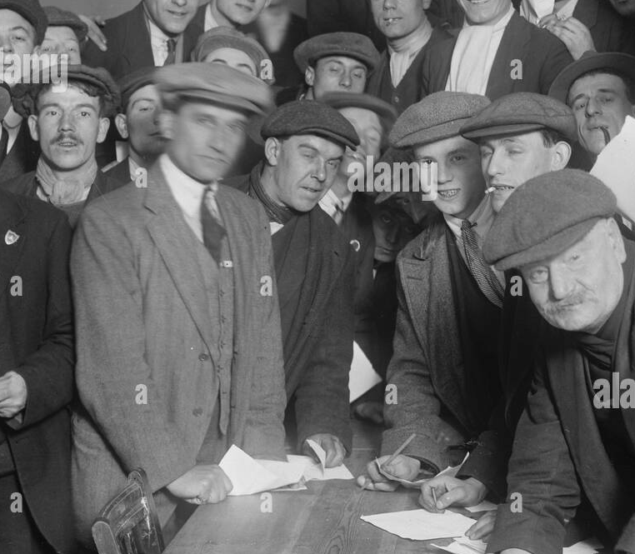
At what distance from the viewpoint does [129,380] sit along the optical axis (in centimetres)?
377

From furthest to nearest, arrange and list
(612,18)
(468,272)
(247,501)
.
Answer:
(612,18) → (468,272) → (247,501)

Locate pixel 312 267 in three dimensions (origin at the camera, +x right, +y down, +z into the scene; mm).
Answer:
(-17, -36, 4382)

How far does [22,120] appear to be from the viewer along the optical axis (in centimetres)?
472

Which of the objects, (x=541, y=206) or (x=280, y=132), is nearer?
(x=541, y=206)

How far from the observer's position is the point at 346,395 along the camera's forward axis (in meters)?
4.25

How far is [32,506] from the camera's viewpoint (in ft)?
12.4

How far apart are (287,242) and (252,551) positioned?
1.73m

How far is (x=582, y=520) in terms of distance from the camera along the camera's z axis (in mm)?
2994

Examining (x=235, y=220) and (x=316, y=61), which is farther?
(x=316, y=61)

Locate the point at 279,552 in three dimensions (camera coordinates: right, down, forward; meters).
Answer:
(-0.09, 0.68, 2.85)

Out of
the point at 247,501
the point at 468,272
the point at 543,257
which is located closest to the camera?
the point at 543,257

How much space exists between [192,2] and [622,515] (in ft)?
11.8

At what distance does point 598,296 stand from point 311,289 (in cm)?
187

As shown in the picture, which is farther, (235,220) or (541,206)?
(235,220)

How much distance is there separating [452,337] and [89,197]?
1.51m

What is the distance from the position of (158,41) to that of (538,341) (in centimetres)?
311

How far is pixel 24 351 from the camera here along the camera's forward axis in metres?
3.84

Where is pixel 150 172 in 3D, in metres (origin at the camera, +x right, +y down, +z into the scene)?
(-0.58, -0.37, 3.98)

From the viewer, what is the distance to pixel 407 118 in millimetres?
4022

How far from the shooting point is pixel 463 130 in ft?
12.3

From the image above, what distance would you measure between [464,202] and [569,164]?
0.41m

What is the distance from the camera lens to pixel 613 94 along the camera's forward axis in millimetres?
4082
